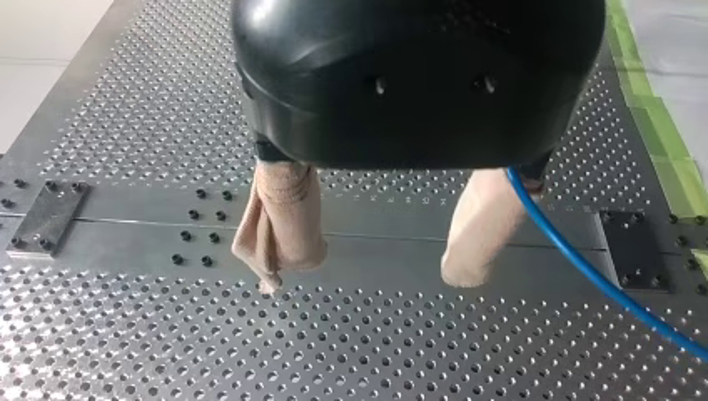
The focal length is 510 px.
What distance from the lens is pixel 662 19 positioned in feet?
2.714

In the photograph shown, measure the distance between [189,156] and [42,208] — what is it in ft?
0.545

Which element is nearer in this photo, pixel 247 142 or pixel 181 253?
pixel 181 253

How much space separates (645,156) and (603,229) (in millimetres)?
144

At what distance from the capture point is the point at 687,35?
2.623 feet

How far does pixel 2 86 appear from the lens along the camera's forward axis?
0.719 metres

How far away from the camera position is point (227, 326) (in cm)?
47.8

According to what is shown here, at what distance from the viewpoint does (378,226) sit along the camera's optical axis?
0.554 m

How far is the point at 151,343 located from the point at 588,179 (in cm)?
50.4

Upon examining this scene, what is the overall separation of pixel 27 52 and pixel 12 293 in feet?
1.460

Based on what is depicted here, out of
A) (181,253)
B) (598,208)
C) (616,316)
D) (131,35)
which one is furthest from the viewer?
(131,35)

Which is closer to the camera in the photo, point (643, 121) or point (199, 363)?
point (199, 363)

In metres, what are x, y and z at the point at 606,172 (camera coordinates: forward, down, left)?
(0.605, -0.051, -0.293)

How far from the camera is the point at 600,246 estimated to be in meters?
0.538

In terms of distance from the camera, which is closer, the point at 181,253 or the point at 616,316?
the point at 616,316

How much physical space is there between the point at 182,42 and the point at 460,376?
2.059 ft

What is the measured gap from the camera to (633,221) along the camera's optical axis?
55.5 cm

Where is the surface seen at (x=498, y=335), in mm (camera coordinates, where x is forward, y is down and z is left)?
(476, 111, -130)

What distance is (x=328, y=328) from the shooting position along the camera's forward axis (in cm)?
47.8

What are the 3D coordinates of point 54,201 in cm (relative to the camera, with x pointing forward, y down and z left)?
(56.6, -1.7, 34.0)

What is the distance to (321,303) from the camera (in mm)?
495

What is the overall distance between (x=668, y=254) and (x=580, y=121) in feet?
0.699

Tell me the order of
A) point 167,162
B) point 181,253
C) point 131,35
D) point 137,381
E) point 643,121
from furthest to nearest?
point 131,35
point 643,121
point 167,162
point 181,253
point 137,381
